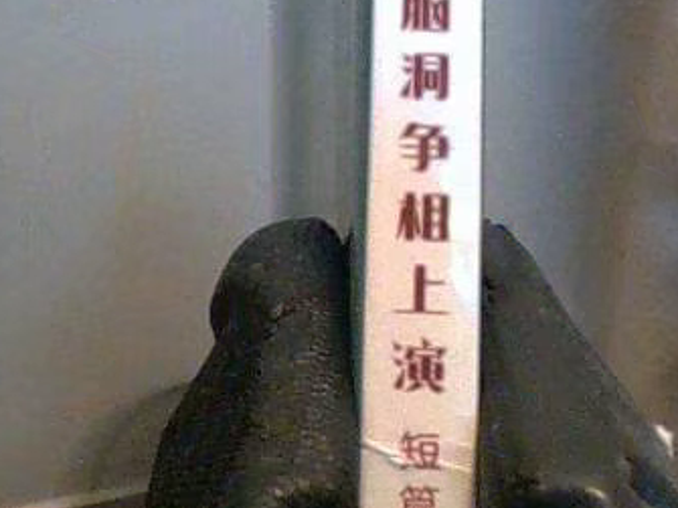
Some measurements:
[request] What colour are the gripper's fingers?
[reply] Black or very dark grey
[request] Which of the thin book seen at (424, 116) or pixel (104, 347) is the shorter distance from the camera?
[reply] The thin book seen at (424, 116), I think.
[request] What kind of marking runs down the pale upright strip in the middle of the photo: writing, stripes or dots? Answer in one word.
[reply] Writing
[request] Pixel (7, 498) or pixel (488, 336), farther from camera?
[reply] Pixel (7, 498) is further away.
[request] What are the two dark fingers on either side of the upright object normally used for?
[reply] They are used for gripping and holding objects.
